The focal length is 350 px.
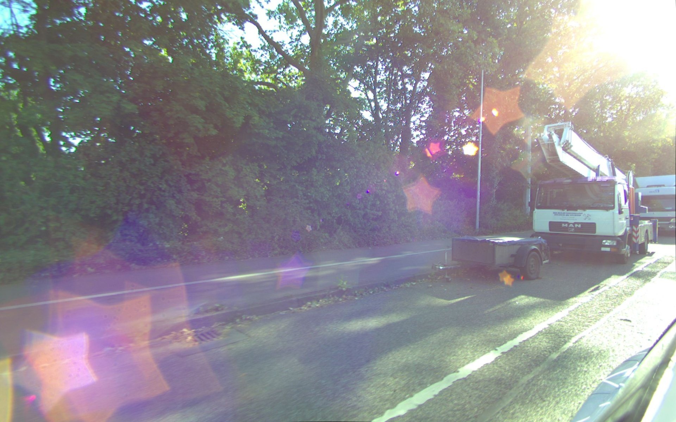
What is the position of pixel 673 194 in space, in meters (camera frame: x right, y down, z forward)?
(20.08, -0.70, 20.62)

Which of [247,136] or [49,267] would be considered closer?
[49,267]

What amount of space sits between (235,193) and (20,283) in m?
4.37

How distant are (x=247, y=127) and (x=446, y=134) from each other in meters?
24.9

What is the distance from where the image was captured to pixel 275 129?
10.3 m

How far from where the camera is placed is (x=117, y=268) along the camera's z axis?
21.9 feet

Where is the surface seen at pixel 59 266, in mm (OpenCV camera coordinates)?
(-4859, 1024, 6205)

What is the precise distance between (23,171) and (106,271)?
2.53m

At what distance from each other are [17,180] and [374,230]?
9077mm

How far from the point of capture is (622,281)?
23.4 ft

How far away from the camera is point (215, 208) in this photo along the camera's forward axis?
8565mm

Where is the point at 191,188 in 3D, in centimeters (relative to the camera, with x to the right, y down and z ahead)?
(-349, -43, 856)

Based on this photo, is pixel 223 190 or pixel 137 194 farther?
pixel 223 190

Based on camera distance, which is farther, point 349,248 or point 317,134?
point 349,248

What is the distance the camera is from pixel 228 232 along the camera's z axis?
877cm

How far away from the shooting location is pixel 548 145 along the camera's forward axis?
356 inches

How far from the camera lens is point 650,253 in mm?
11804

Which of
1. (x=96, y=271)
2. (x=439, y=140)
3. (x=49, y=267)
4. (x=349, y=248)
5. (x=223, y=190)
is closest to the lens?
(x=49, y=267)

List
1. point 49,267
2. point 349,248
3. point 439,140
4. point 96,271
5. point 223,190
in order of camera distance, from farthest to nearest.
1. point 439,140
2. point 349,248
3. point 223,190
4. point 96,271
5. point 49,267

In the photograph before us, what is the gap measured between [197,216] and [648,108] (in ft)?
163

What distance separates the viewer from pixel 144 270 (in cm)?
677

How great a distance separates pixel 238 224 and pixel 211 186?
1.22 m

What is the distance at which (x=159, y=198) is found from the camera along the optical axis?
24.2ft
